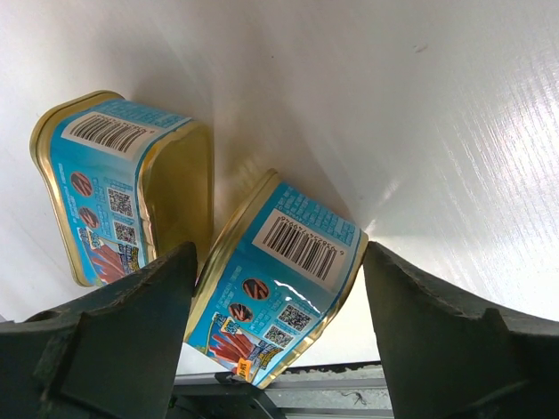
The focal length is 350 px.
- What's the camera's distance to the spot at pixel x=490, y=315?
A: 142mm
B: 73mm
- B
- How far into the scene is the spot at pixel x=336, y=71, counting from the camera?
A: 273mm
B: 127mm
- B
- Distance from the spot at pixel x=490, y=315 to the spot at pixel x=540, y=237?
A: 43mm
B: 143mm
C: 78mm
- C
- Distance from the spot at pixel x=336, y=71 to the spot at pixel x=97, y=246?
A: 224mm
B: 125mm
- B
